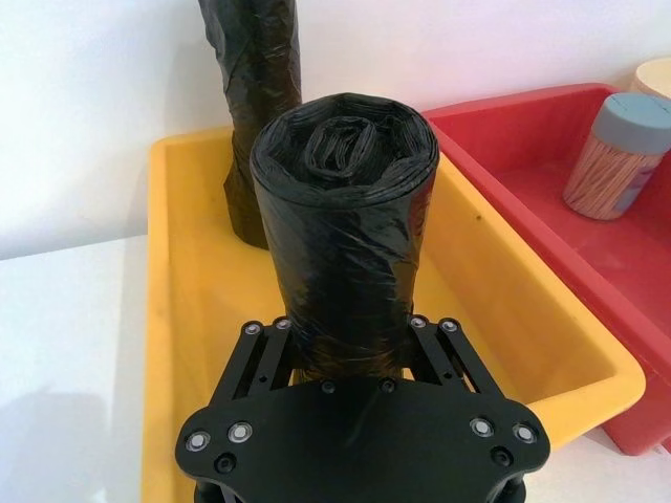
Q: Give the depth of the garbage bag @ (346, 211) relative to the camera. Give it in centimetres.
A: It's roughly 8.7 centimeters from the lens.
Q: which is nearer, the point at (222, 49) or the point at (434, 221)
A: The point at (222, 49) is nearer.
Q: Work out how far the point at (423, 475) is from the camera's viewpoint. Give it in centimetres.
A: Roughly 9.0 centimeters from the viewpoint.
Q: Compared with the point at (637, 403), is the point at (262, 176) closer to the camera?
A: yes
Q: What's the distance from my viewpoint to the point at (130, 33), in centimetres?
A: The camera is 23.3 centimeters from the point at (130, 33).
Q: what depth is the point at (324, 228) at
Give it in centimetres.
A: Somewhere near 9.2 centimeters.
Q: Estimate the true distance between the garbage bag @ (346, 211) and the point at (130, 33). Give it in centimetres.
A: 22.1 centimeters
